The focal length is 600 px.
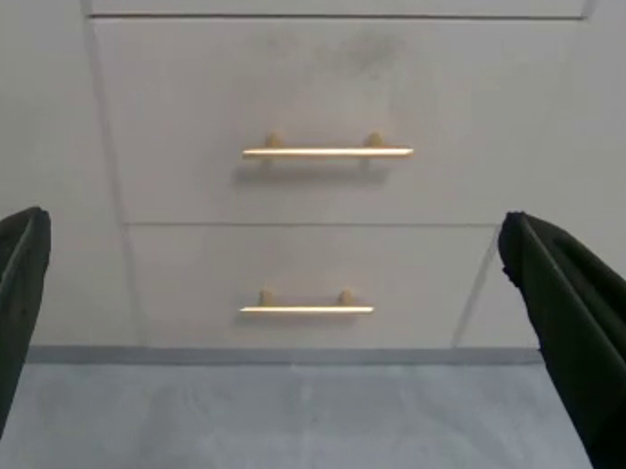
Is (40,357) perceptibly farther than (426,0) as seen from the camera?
Yes

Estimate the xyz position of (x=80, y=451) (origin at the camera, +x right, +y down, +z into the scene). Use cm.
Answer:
(-29.4, 27.7, 72.1)

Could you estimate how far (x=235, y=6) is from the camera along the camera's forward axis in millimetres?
480

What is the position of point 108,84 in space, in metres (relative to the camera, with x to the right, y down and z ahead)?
(-0.181, -0.133, 0.509)

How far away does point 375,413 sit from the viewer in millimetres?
802

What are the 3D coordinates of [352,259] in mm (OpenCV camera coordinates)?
(43, 29, 708)

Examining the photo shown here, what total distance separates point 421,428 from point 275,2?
56.5 centimetres

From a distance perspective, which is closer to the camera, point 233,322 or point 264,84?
point 264,84

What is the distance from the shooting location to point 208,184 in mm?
604

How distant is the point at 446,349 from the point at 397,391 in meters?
0.105

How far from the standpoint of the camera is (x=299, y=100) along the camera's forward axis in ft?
1.806

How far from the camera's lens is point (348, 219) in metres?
0.662

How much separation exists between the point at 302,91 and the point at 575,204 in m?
0.337

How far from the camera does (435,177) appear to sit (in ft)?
2.080

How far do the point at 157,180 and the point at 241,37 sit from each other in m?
0.174

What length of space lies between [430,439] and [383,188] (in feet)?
1.163

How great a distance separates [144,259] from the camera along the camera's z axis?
2.189 feet

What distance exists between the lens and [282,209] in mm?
642

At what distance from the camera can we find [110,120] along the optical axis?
533 mm

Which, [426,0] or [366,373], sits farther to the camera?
[366,373]

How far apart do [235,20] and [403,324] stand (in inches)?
18.73
